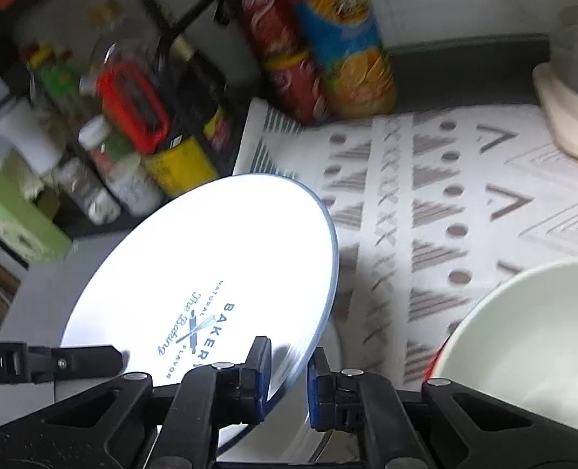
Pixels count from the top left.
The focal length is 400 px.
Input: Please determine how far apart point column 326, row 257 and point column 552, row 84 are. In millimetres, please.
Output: 363
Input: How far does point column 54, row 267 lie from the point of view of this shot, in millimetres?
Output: 533
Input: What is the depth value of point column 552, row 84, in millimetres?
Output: 337
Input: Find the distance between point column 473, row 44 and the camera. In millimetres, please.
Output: 419
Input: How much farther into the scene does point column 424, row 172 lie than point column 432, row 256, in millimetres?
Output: 60
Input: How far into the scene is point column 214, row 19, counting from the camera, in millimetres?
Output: 424
